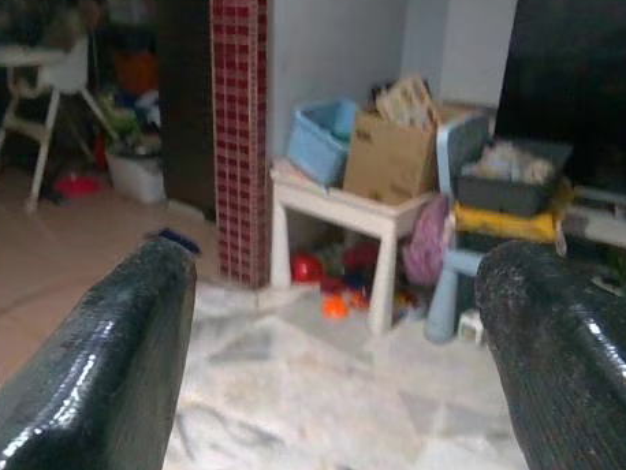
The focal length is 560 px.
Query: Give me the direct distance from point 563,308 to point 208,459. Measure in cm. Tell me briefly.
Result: The direct distance between point 563,308 and point 208,459 works out to 122.9 cm.
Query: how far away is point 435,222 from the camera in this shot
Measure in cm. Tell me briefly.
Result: The z-distance from the camera to point 435,222 is 155.5 cm.
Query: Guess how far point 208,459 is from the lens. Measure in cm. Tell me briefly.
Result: From the lens, point 208,459 is about 117.7 cm away.
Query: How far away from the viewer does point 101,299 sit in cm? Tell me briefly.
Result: Measured from the camera, point 101,299 is 7.2 cm away.
